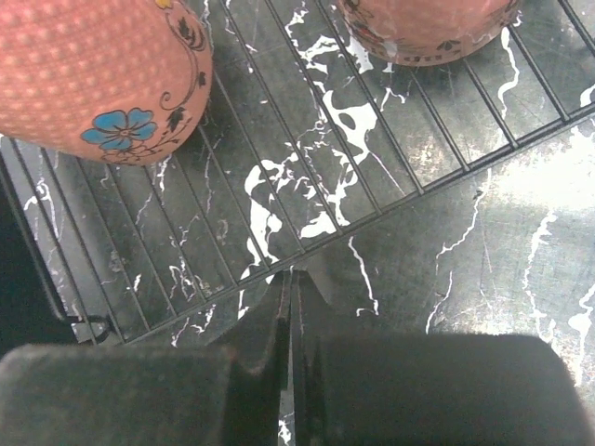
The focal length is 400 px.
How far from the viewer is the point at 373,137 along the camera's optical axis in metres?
0.181

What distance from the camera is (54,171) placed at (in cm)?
24.4

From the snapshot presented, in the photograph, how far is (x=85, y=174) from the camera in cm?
23.6

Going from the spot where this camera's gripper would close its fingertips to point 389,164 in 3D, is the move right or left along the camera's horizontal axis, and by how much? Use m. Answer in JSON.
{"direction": "right", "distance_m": 0.049}

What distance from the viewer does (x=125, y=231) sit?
0.748ft

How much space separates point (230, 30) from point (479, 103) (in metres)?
0.124

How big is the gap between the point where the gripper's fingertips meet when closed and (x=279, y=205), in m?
0.055

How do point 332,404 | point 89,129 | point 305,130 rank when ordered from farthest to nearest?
point 305,130 → point 89,129 → point 332,404

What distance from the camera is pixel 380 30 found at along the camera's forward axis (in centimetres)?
12.8

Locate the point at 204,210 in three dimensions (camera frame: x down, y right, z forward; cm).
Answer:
(-0.7, -4.9, 21.1)

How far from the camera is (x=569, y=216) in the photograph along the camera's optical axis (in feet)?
0.517

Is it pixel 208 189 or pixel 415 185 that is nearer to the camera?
pixel 415 185

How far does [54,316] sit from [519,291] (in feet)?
0.736

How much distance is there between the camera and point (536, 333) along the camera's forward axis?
0.533 ft

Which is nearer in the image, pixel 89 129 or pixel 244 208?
pixel 89 129

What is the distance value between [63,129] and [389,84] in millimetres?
130

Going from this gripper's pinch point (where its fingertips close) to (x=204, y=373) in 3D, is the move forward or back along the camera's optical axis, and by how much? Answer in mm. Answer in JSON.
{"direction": "back", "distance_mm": 117}

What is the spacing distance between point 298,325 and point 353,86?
129 mm

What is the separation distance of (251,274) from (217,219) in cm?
3.4

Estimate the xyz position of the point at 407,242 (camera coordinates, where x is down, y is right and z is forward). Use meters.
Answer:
(0.009, 0.049, 0.178)

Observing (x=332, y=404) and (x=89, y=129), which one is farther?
(x=89, y=129)

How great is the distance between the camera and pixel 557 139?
0.158m

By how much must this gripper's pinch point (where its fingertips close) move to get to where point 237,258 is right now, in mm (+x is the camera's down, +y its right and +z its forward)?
(-1, -23, 56)

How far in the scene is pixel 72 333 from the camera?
0.218m

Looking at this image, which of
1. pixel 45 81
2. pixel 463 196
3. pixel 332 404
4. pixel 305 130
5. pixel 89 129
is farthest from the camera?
pixel 305 130

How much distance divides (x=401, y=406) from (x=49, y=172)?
27.0 centimetres

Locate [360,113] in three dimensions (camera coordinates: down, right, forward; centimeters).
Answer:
(-4.9, 2.8, 18.3)
